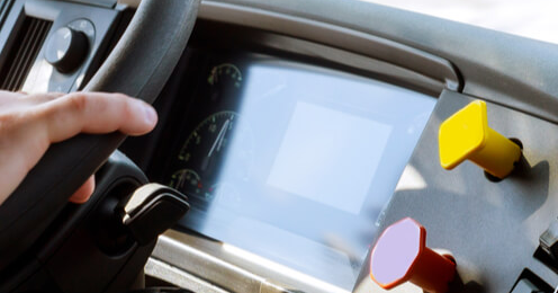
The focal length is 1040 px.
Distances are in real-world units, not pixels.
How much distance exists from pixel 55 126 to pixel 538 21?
3.00 feet

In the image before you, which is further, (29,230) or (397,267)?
(397,267)

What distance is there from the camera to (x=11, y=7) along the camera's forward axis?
1647 mm

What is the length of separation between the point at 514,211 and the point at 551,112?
95mm

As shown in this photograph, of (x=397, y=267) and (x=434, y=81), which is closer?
(x=397, y=267)

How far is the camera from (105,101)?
0.68 meters

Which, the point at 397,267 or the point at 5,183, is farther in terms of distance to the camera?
the point at 397,267

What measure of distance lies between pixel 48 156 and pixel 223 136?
0.73m

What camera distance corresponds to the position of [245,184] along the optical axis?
134cm

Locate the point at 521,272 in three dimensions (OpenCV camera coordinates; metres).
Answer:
(0.21, 0.11, 0.92)

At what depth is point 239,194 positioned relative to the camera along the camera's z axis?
134 cm

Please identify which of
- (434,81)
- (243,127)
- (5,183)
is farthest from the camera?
(243,127)

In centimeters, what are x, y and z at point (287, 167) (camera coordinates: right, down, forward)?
(1, 3, 130)

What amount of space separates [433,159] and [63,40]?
0.59m

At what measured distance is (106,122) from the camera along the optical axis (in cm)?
68

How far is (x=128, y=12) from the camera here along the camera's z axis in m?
1.44

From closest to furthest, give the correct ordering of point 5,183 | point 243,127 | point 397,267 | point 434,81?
point 5,183 < point 397,267 < point 434,81 < point 243,127

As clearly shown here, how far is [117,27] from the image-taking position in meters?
1.43

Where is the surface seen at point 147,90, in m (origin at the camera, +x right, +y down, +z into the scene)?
(-0.09, -0.04, 0.74)

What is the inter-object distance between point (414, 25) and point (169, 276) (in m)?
0.45

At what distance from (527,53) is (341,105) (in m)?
0.28

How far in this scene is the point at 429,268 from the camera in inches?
37.9

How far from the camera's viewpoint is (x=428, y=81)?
3.79 ft
